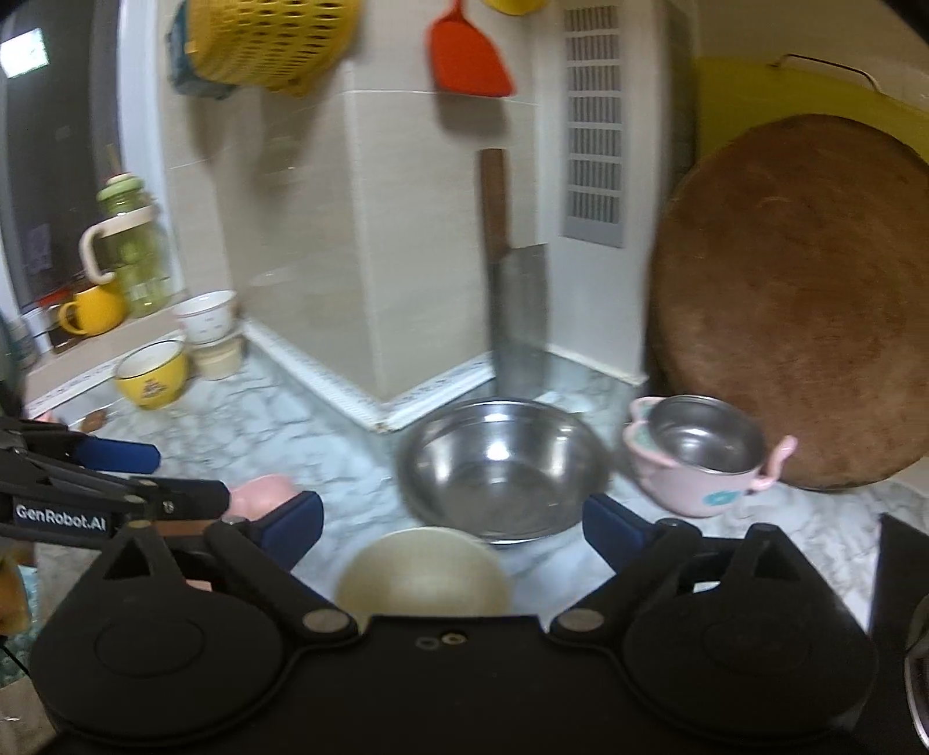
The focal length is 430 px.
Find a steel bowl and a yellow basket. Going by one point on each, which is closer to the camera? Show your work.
Steel bowl: pixel (501, 470), depth ~ 44.7 cm
Yellow basket: pixel (276, 45), depth ~ 22.8 cm
Comparison: 22.8 < 44.7
Closer: yellow basket
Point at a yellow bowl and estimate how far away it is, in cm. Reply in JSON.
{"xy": [150, 376], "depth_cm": 53.2}
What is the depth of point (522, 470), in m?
0.445
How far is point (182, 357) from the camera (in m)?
0.593
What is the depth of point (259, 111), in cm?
38.9
